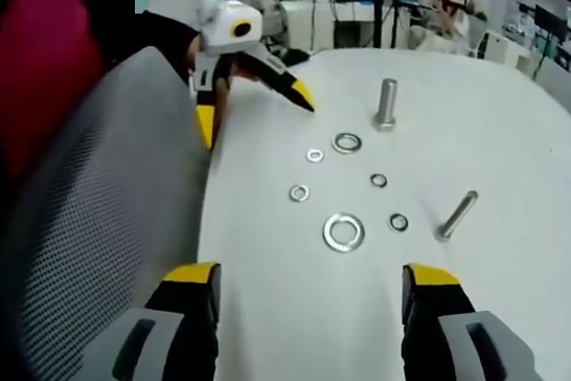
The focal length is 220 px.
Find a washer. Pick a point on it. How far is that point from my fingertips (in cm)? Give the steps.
Where the fingertips would meet: at (307, 270), depth ≈ 12.5 cm
Washer: at (339, 218), depth ≈ 19.3 cm
Forward = object depth - fingertip depth = 19.3 - 12.5 = 6.8 cm
Right of the fingertips ≈ 3.0 cm
Down from the fingertips ≈ -1.8 cm
Total distance = √(forward² + right² + down²) = √(6.8² + 3.0² + (-1.8)²) = 7.6 cm
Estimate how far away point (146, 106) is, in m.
0.200
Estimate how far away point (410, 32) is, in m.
1.631
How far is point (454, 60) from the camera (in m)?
0.519
